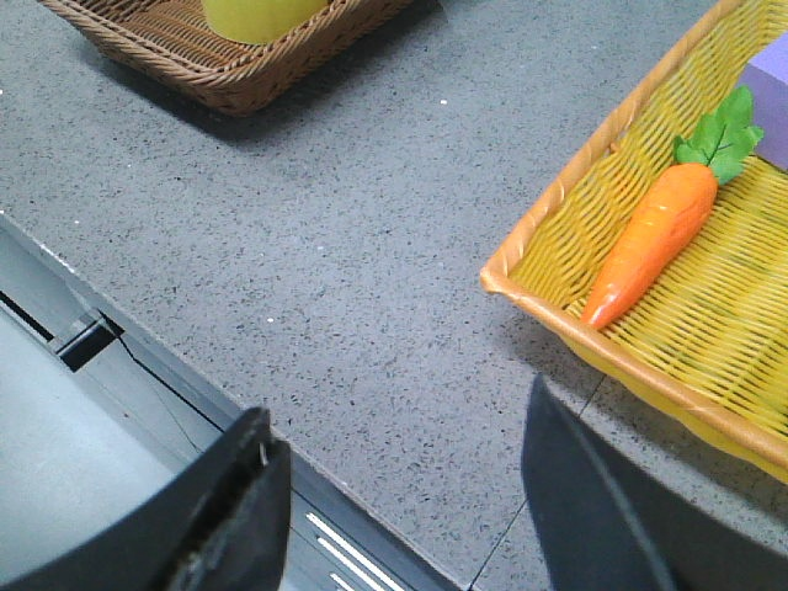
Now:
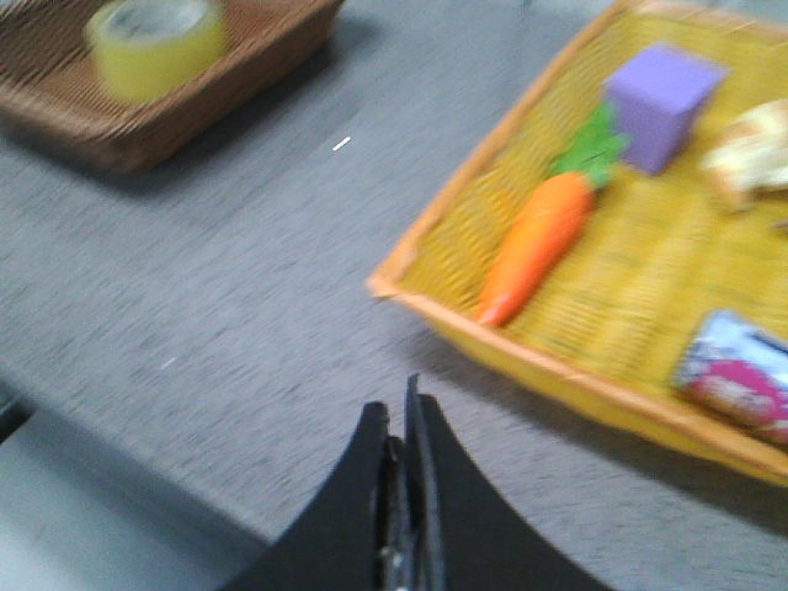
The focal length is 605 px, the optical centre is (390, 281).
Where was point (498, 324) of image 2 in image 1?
[606, 326]
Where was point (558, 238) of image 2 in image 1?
[677, 235]
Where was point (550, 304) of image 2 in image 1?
[659, 304]
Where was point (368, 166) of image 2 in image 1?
[472, 130]
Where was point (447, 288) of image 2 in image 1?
[556, 280]
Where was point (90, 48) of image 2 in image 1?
out of view
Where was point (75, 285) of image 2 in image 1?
[181, 229]
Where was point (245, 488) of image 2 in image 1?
[343, 456]
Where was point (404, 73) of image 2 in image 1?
[514, 26]
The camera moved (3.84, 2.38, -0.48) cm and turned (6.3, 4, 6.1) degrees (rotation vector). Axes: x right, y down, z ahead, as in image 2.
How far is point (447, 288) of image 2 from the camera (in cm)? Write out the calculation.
In image 1: (556, 280)
Lens distortion: small
With the camera's turn undone = (556, 280) rotated by (-6.3, -4, -6.1) degrees = (515, 331)
Shift in x = 515 - 447 = 68 px
Pixels from centre = 515 - 390 = 125 px
Depth = (focal length * move right - pixels from centre * move ahead) / shift = (605 * 3.84 - 125 * (-0.48)) / 68 = (2323.2 - (-60)) / 68 = 2383.2 / 68 = 35.0 cm
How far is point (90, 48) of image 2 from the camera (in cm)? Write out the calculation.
In image 1: out of view, so can't triangulate
Depth by eye: about 60.2 cm
